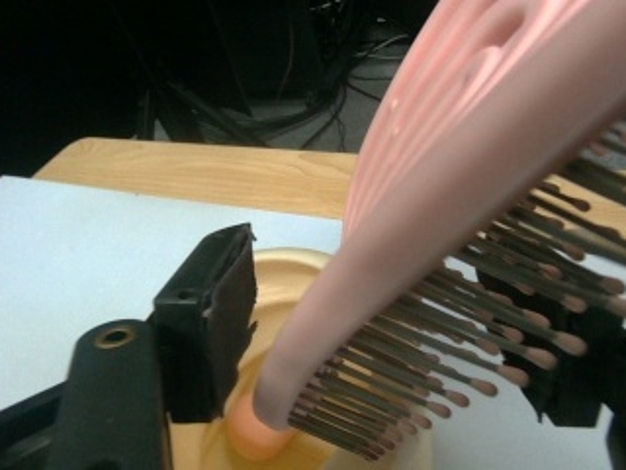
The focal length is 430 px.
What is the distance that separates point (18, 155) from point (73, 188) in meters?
0.802

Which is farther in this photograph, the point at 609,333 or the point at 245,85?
the point at 245,85

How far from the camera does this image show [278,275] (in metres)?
0.156

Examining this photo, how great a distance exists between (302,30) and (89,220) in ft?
3.828

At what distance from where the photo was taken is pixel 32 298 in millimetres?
318

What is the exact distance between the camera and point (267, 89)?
4.798 ft

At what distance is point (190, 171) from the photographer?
0.421 meters

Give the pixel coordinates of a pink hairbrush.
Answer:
[456,196]

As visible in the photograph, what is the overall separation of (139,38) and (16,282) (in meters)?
1.164

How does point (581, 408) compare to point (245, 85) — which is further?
point (245, 85)

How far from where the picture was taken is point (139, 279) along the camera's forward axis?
305 millimetres

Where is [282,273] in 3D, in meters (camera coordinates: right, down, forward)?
(-0.011, 0.014, 0.155)

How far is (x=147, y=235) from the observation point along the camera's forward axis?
33.6 cm

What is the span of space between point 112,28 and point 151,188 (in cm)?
108.8

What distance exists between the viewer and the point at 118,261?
324 millimetres

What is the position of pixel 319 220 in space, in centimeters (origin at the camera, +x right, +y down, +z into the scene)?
(0.5, -1.0, 30.4)

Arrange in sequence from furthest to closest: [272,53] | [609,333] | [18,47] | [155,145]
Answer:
[272,53] → [18,47] → [155,145] → [609,333]

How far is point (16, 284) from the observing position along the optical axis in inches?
13.12
